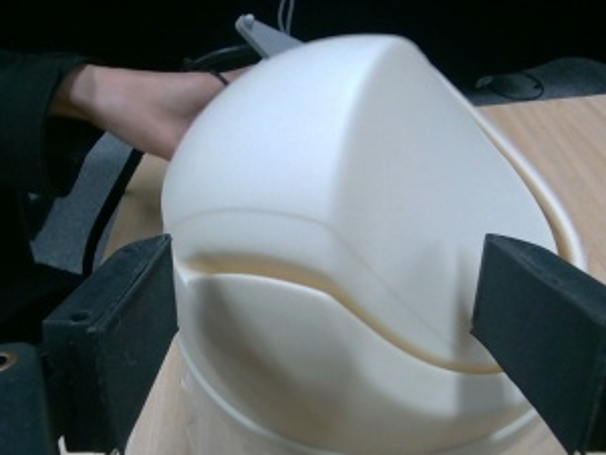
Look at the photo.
depth at the lid at x=347, y=174 (cm): 10.2
sensor-to-spot at x=602, y=196 distance (cm): 35.4
the spot at x=63, y=87 camera range (cm): 25.6
